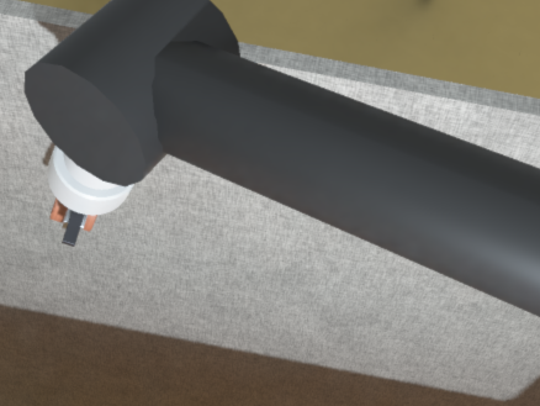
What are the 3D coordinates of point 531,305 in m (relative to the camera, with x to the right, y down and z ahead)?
(0.150, 0.058, 0.511)

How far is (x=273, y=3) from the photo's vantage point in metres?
2.455

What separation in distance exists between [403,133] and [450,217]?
0.204 feet

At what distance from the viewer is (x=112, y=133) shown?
0.613m

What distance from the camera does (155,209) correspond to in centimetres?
98.6

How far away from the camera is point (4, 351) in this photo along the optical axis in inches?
53.18

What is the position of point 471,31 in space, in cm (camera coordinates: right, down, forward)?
(54.6, -46.4, 245.1)

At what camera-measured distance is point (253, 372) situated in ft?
4.142

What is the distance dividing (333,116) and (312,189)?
0.153 ft

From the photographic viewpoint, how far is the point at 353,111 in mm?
560

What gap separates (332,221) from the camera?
57.0cm

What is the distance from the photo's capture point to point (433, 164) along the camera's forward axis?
52.6cm

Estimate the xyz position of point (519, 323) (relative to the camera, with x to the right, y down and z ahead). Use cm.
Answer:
(29.0, 14.0, 104.0)

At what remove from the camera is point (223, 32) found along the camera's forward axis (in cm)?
64.9
